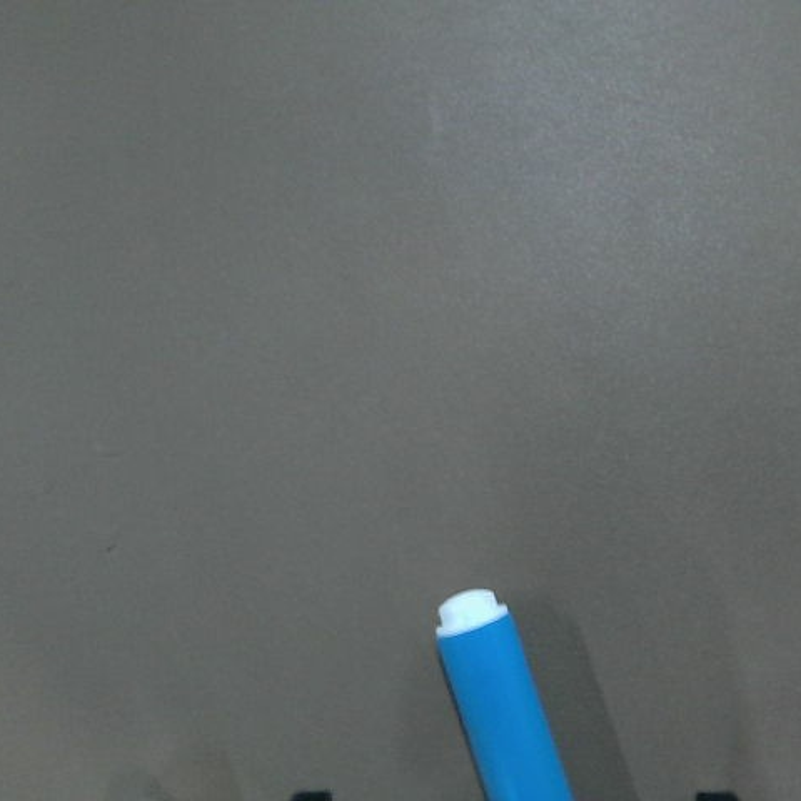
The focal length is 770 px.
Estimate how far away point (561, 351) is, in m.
0.171
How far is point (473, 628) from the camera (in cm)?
15.1
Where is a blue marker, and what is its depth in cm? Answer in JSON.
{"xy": [479, 643], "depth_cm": 15.1}
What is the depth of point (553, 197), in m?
0.177
